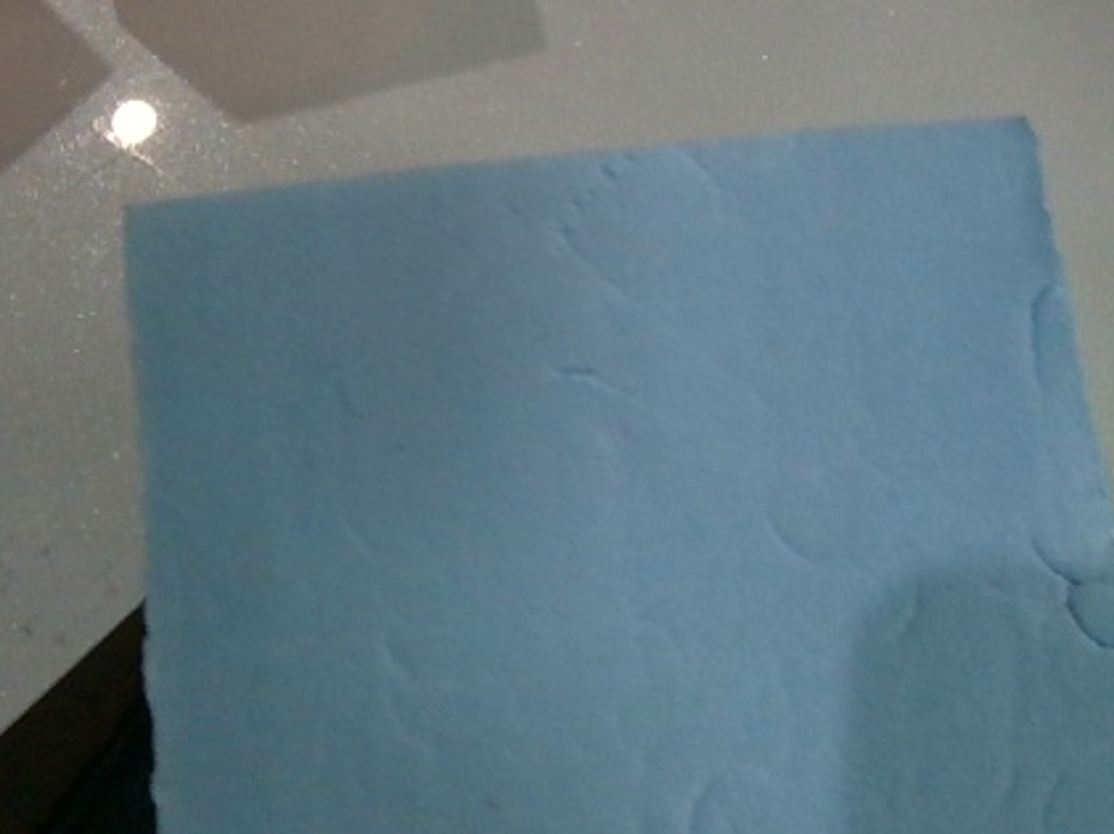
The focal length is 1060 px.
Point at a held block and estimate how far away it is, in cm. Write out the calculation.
Pixel: (633, 541)
Opposite edges: (147, 574), (1113, 512)
Apparent span = √((1113 − 147)² + (574 − 512)²) = 968 px
Physical span ≈ 6.1 cm
Distance = focal length × physical span ÷ apparent span = 1060 × 6.1 ÷ 968 = 6.7 cm
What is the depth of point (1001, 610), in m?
0.065
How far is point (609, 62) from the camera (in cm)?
20.3
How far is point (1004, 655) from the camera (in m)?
0.064
